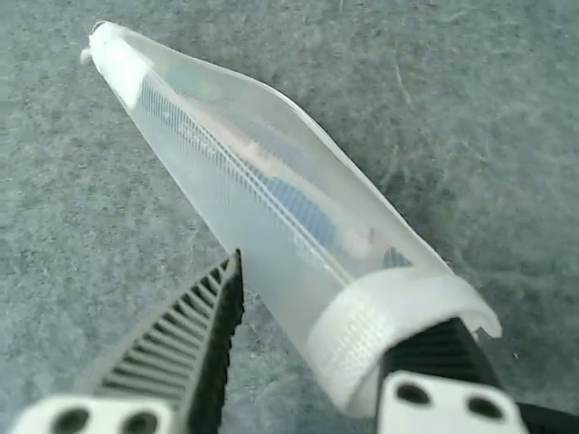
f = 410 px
From the viewpoint of this photo, point (572, 228) is 0.254 meters away.
The depth of point (252, 404) is 0.246 meters.
The depth at point (233, 44) is 0.277 meters.
